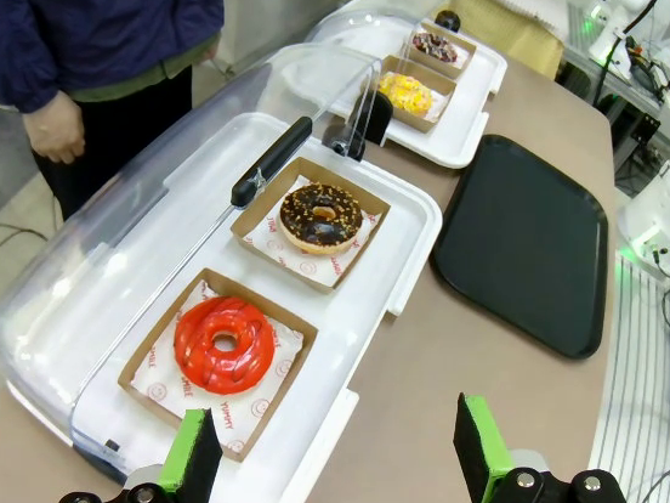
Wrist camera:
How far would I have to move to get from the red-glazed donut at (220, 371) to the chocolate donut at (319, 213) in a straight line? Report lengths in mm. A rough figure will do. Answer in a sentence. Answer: It's about 213 millimeters.
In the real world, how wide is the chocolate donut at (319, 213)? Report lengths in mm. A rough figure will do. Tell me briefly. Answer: Close to 92 millimeters.
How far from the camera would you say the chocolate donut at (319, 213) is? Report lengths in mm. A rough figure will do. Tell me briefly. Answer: 487 millimeters or so.
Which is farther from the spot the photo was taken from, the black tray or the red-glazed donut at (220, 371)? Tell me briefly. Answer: Probably the black tray.
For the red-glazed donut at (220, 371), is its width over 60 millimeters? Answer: Yes
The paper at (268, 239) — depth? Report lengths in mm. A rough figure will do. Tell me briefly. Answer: Estimated at 487 millimeters.
